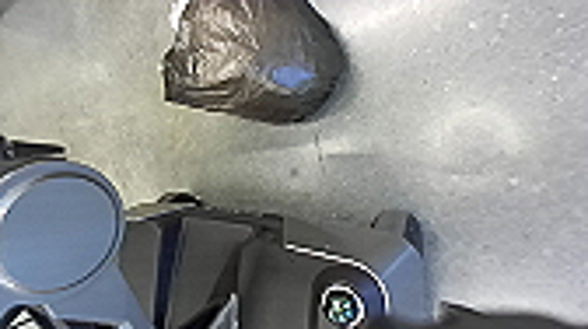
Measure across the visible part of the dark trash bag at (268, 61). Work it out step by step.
True size ≈ 33.8 cm
Edges: (166, 61), (344, 61)
Apparent size = 344 - 166 = 178 px
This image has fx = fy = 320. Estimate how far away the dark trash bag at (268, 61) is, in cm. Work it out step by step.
Distance = focal length · true size / apparent size = 320 · 33.8 / 178 = 60.8 cm
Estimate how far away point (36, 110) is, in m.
1.409
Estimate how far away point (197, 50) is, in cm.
56.4
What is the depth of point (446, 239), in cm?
59.4
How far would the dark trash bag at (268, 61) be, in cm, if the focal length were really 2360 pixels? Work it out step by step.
Distance = focal length · true size / apparent size = 2360 · 33.8 / 178 = 448.1 cm
